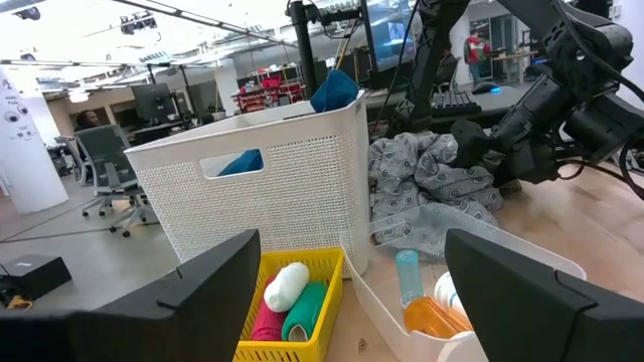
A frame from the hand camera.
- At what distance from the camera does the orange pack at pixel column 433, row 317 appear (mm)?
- Approx. 272 mm.
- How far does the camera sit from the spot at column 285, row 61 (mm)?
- Approx. 5083 mm.
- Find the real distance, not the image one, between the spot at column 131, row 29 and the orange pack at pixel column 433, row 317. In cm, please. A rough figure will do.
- Approx. 578 cm.
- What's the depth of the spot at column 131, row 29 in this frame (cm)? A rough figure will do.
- Approx. 468 cm.
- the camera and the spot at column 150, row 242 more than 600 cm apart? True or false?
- False.
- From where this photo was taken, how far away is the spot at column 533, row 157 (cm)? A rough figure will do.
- Approx. 45 cm.
